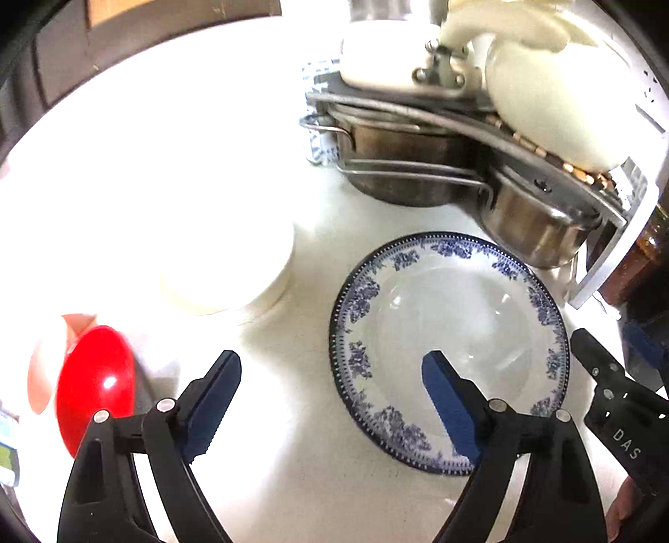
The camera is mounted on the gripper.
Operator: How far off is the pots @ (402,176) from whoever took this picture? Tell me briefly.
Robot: Roughly 0.231 metres.
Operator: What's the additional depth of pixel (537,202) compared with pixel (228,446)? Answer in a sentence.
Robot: Pixel (537,202) sits 0.030 metres further back.
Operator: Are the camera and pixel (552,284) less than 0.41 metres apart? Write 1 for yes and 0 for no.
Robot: 1
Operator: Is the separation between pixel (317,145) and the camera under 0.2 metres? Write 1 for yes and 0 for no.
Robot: 0
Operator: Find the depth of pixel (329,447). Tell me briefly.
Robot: Looks like 0.141 metres.
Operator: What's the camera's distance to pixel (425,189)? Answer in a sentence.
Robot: The depth is 0.246 metres.
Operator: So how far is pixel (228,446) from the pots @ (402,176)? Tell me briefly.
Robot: Estimated: 0.276 metres.
